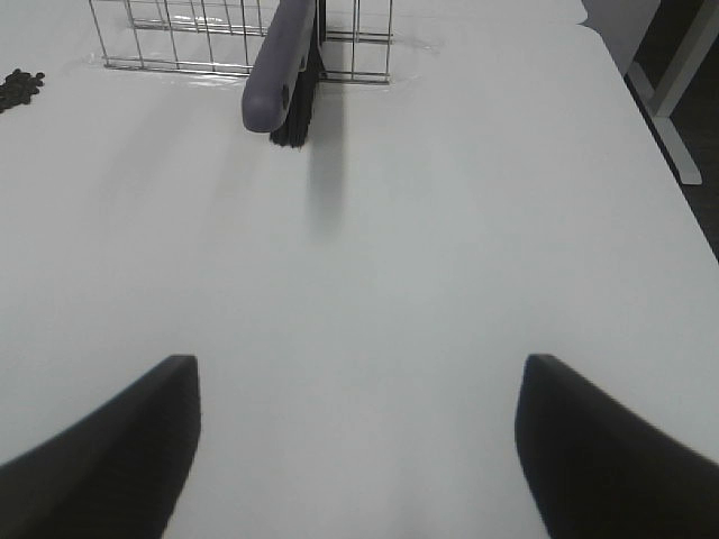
- In the left-right direction, how far is the brush at 278,98 from the fingers (inches)? Just the number. Use signs: + is right.
= -1.8
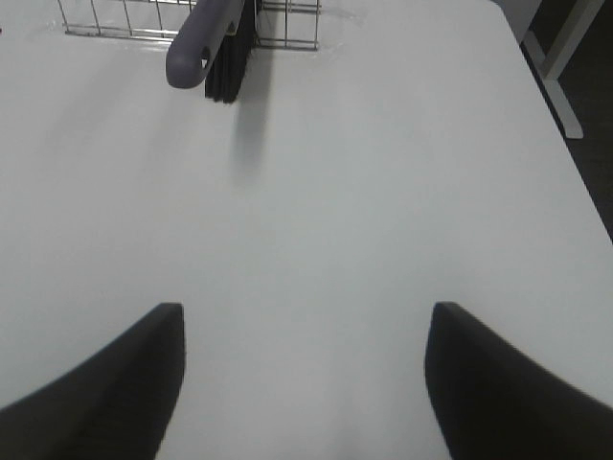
- In the left-right direction, how far is the brush at 214,43 from the fingers (inches)? Just the number. Positive means right.
= -2.5
